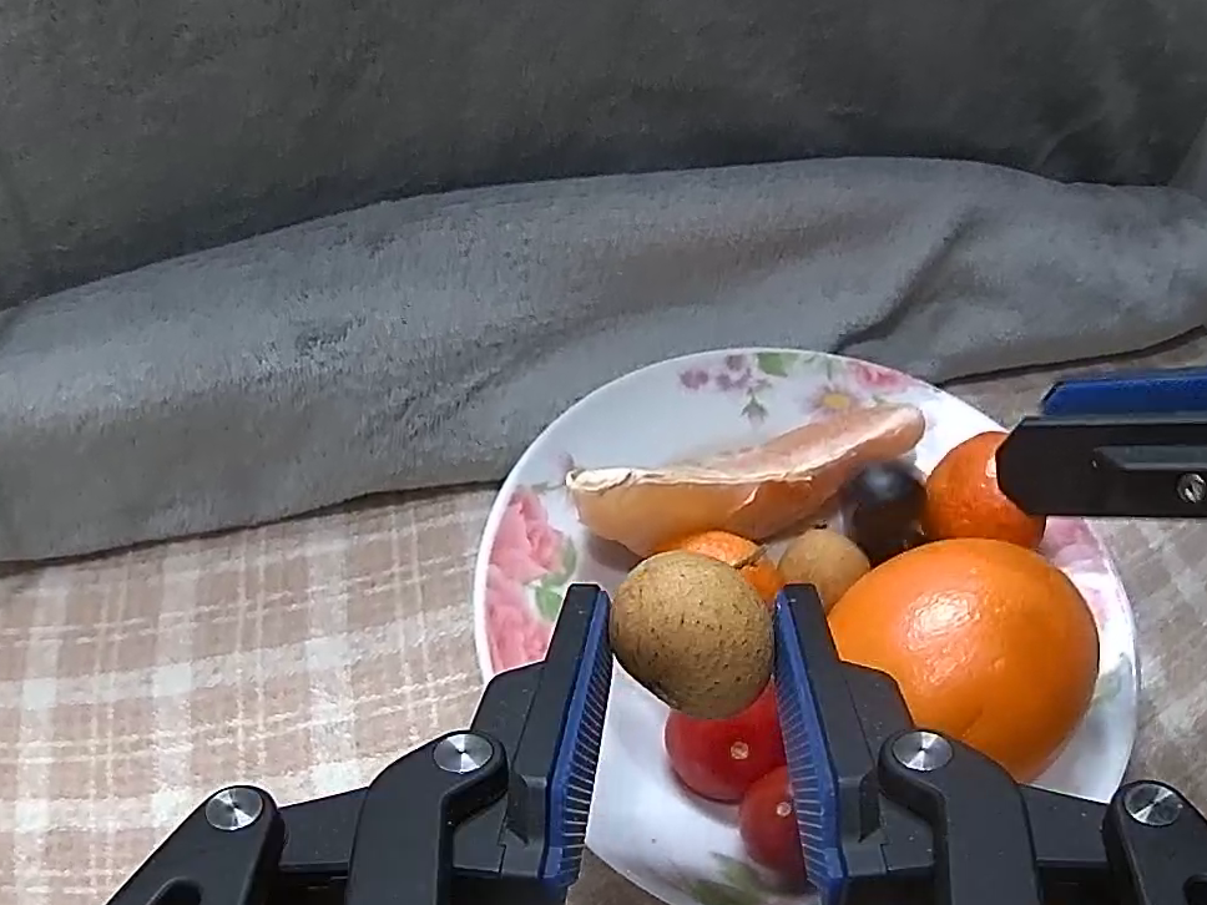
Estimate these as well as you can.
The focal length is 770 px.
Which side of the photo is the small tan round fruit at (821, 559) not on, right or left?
left

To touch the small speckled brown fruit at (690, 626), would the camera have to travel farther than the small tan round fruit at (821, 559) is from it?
no

